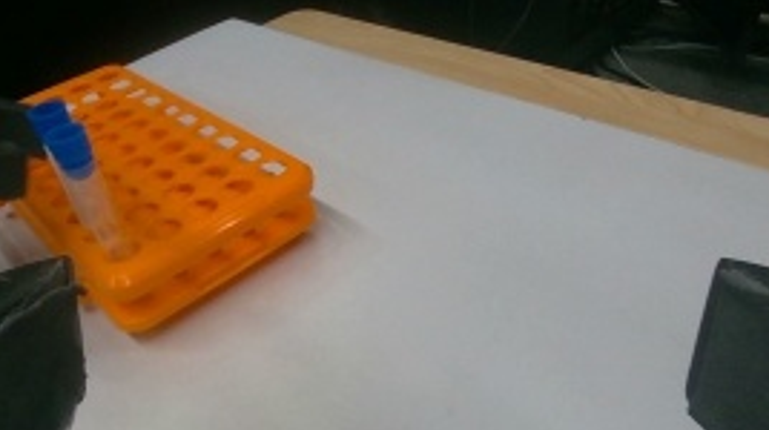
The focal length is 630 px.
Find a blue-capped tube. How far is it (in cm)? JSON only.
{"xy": [61, 133], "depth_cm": 25.2}
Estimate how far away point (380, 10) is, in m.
1.65
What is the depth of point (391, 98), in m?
0.48
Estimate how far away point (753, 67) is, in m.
1.65
